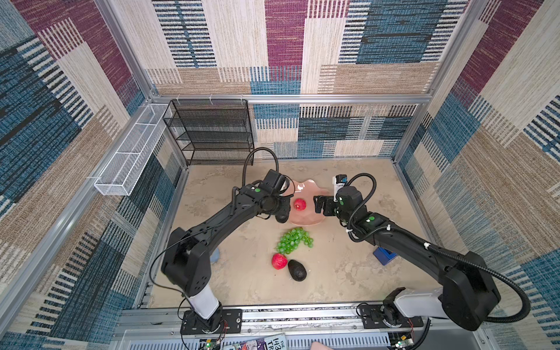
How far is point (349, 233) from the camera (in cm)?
63.3
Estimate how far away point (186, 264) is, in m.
0.449
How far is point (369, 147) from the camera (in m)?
1.226
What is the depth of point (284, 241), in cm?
90.0
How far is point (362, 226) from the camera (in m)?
0.613
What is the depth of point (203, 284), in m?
0.492
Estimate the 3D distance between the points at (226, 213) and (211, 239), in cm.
7.7
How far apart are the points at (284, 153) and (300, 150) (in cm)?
9.0
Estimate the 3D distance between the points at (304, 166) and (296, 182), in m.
0.181
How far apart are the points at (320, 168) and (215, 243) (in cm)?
81.5
